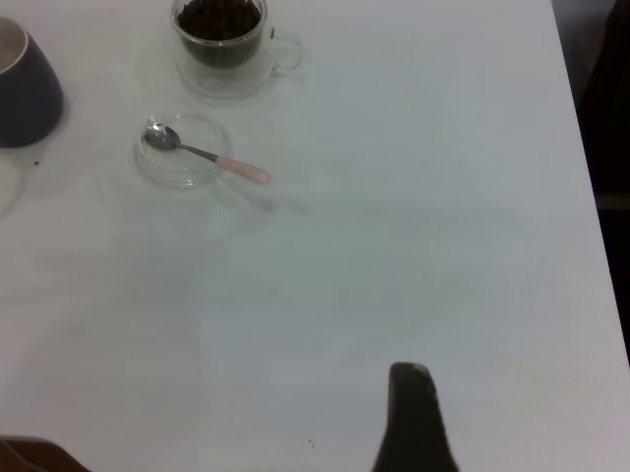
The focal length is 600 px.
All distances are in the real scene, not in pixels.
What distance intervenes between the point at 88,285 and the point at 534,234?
374mm

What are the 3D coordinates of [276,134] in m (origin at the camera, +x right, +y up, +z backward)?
(-0.031, 0.100, -0.558)

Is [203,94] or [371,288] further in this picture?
[203,94]

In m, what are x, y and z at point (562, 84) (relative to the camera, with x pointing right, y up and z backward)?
(0.250, 0.156, -0.598)

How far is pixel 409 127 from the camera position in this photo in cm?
56.6

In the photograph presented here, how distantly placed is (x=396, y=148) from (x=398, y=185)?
0.040 m

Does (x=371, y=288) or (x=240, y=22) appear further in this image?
(x=240, y=22)

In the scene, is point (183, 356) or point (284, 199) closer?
point (183, 356)

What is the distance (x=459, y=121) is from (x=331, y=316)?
0.768ft

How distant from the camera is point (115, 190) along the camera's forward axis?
52.3 centimetres

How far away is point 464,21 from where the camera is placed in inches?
24.93

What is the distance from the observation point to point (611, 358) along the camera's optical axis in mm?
469

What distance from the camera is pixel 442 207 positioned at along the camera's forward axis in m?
0.527

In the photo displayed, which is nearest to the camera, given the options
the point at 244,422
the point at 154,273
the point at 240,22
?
the point at 244,422

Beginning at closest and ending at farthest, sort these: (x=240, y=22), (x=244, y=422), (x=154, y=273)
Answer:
(x=244, y=422), (x=154, y=273), (x=240, y=22)

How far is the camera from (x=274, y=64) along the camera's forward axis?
597 millimetres

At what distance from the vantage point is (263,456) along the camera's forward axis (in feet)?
1.401

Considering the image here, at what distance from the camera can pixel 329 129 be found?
56.3 centimetres

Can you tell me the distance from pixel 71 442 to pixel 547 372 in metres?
0.355

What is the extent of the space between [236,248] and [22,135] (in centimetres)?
22.1

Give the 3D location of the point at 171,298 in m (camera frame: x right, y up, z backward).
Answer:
(-0.110, -0.046, -0.479)

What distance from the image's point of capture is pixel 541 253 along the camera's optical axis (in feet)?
1.672

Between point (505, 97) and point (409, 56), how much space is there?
0.103 m
